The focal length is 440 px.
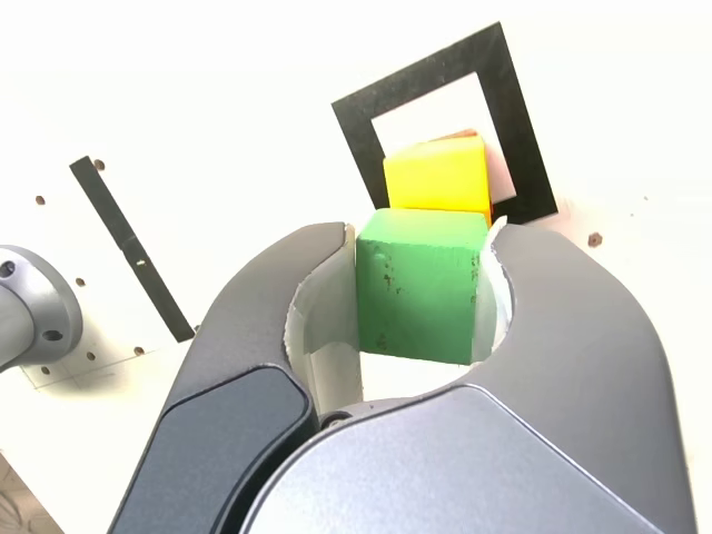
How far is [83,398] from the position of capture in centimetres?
38.8

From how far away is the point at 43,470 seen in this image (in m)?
0.439

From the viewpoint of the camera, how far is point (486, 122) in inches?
9.26

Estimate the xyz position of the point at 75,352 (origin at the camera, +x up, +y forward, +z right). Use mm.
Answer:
(-72, 368, -237)

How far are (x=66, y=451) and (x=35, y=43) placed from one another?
14.27 inches

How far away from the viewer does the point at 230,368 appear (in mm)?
75

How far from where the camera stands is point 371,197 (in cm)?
26.4

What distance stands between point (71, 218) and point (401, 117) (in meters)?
0.251

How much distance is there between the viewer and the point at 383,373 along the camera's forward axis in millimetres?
307

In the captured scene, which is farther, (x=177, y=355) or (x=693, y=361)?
(x=177, y=355)

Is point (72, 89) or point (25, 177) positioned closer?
point (72, 89)

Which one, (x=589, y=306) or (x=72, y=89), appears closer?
(x=589, y=306)

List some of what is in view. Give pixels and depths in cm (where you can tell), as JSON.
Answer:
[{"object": "green cube", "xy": [422, 284]}, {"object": "yellow cube", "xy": [439, 177], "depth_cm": 17.4}, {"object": "thin strip", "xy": [128, 246], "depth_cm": 31.7}]

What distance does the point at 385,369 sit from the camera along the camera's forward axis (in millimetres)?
305

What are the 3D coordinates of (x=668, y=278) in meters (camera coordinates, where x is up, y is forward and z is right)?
(-0.006, 0.244, 0.179)

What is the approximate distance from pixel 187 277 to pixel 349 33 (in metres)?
0.196

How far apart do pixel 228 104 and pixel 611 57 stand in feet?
0.686

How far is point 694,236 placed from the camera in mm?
233
